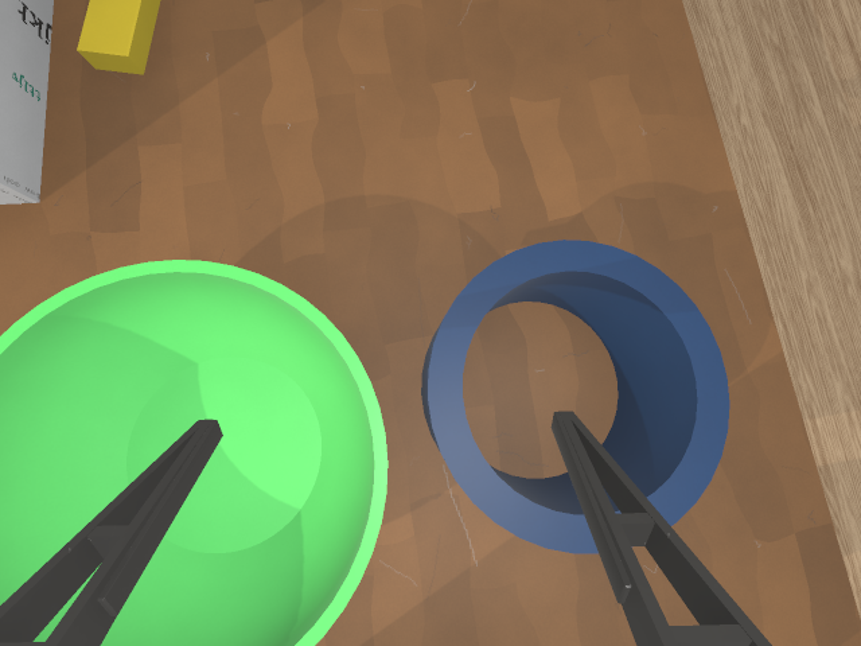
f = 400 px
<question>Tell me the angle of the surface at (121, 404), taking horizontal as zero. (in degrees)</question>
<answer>41 degrees</answer>
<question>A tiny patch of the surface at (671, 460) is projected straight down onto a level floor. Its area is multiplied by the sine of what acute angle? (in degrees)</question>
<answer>1 degree</answer>
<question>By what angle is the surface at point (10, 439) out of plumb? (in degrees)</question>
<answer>21 degrees</answer>
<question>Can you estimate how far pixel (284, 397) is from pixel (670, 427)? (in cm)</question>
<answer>14 cm</answer>
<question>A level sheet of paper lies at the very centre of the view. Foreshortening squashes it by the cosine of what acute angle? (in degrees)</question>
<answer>10 degrees</answer>
